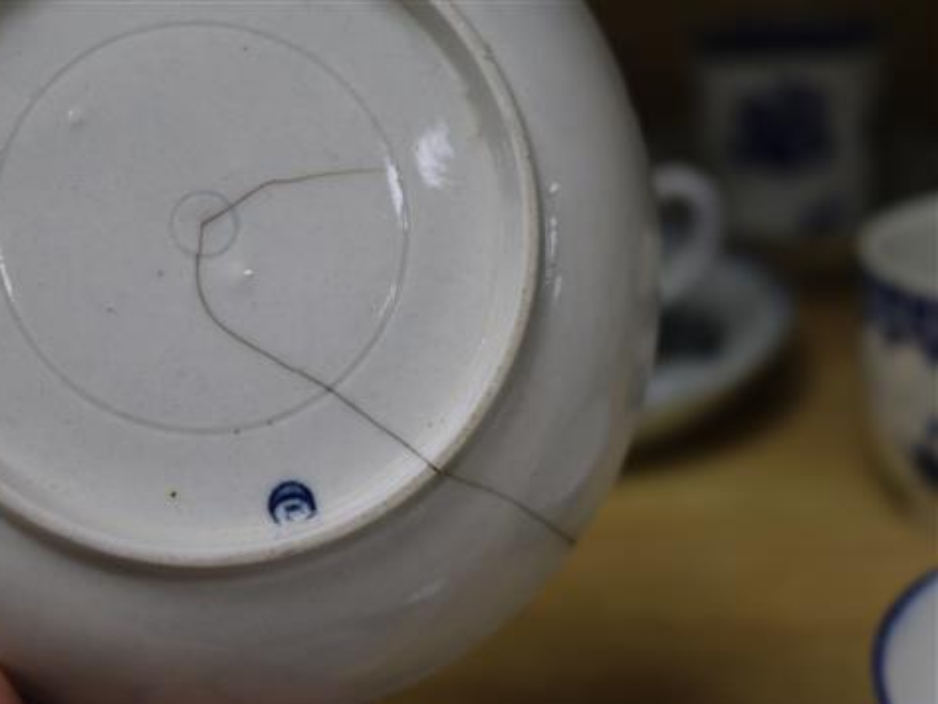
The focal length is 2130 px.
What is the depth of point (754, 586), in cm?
69.5
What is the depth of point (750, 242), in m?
0.869
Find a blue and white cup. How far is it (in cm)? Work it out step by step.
Pixel: (790, 125)
Endpoints: (782, 22), (800, 242)
Size in pixels = √((800 − 782)² + (242 − 22)²) = 221 px
Physical size ≈ 8.6 cm
Distance from the camera = focal length × physical size / size in pixels = 2130 × 8.6 / 221 = 82.9 cm
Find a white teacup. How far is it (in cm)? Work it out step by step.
Pixel: (693, 233)
Endpoints: (683, 298), (689, 167)
Size in pixels = √((689 − 683)² + (298 − 167)²) = 131 px
Physical size ≈ 4.8 cm
Distance from the camera = focal length × physical size / size in pixels = 2130 × 4.8 / 131 = 78.0 cm
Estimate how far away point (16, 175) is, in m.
0.539
